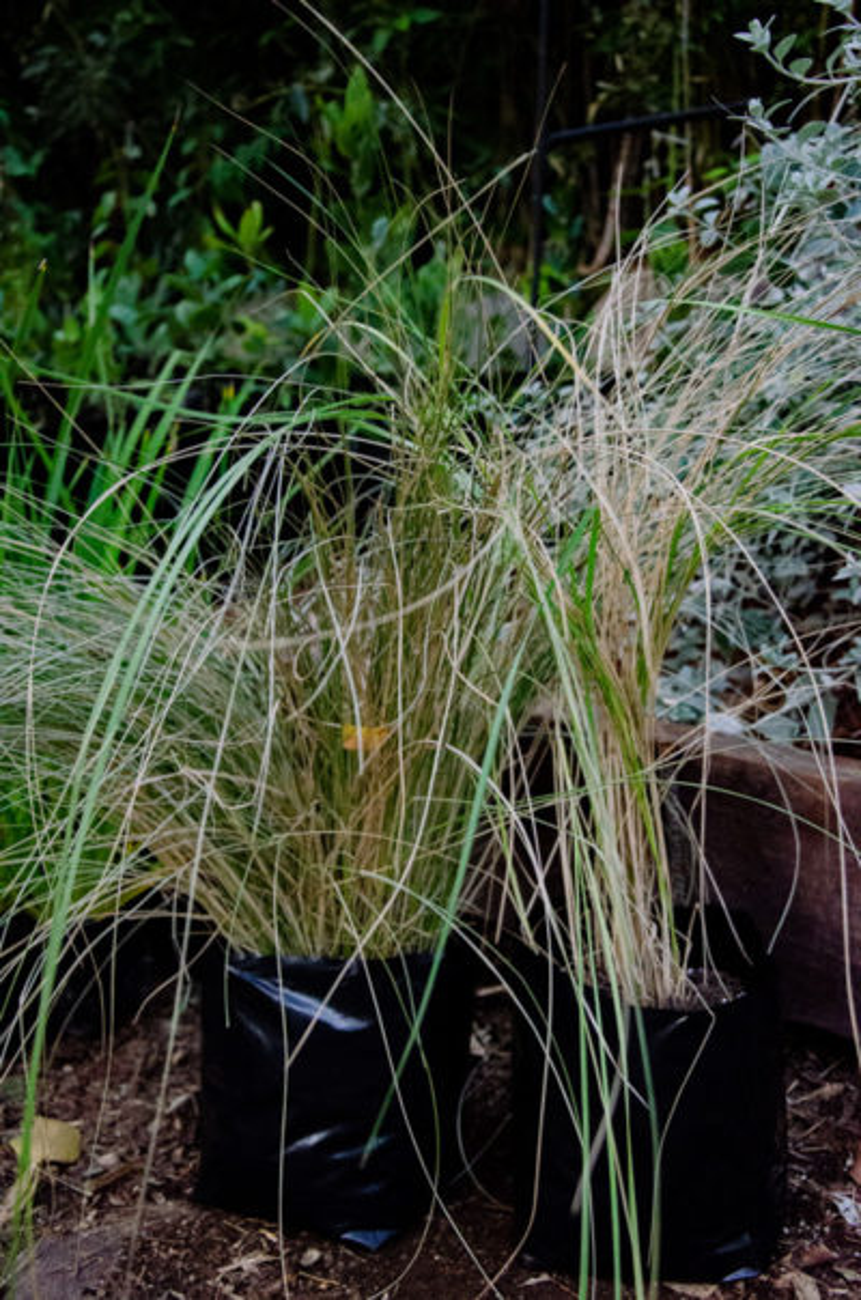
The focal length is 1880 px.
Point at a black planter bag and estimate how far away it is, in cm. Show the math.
Position in the image: (683, 1126)
Endpoints: (627, 1277), (709, 920)
Apparent size = √((709 − 627)² + (1277 − 920)²) = 366 px
Actual size ≈ 20.0 cm
Distance from the camera = focal length × actual size ÷ apparent size = 1880 × 20.0 ÷ 366 = 102.7 cm
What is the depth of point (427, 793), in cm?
109.9
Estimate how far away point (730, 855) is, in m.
1.25
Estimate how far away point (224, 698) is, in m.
1.11
